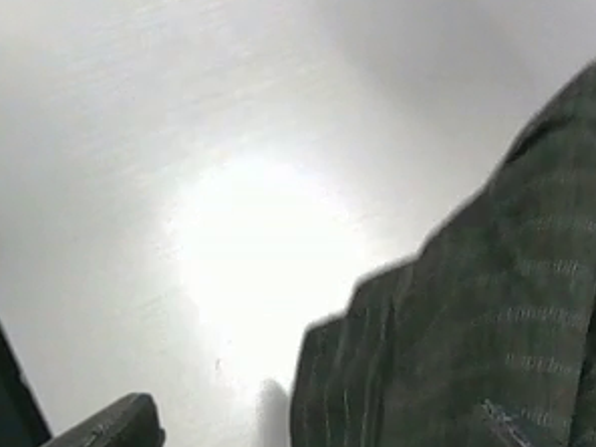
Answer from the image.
Which is nearest the camera out of pixel (19, 429) and pixel (1, 73)?
[A] pixel (1, 73)
[B] pixel (19, 429)
B
Which is nearest the camera out of pixel (580, 242) and pixel (339, 137)?
[A] pixel (580, 242)
[B] pixel (339, 137)
A
Which is nearest the camera out of pixel (572, 224) and pixel (166, 288)?
[A] pixel (572, 224)
[B] pixel (166, 288)
A
how far is pixel (572, 224) from pixel (1, 73) in real life
[A] 7 inches
[B] 11 inches
[C] 25 inches
[D] 17 inches
B
How far from the camera would you say pixel (77, 196) is?
[A] 14 inches
[B] 7 inches
A
